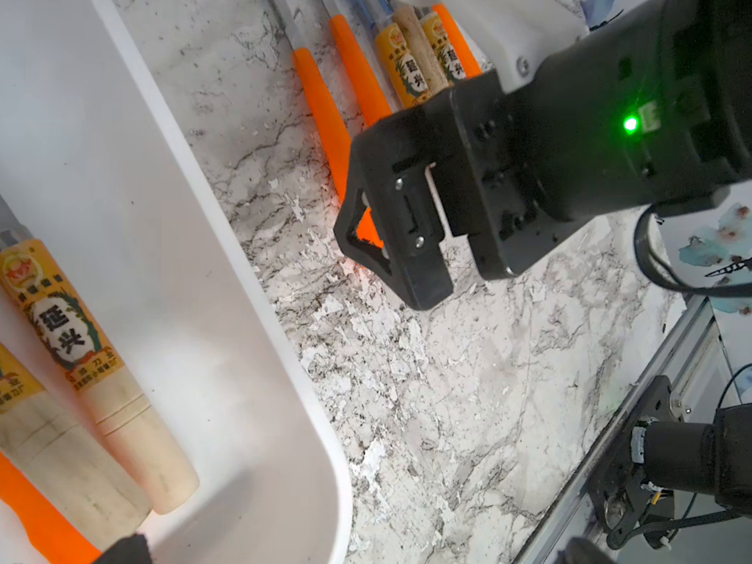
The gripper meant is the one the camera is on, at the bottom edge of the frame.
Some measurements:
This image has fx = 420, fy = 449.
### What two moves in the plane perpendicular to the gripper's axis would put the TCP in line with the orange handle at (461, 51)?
You'd move 4.0 inches to the right and 4.7 inches up.

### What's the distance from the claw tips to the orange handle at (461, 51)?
15.0 inches away.

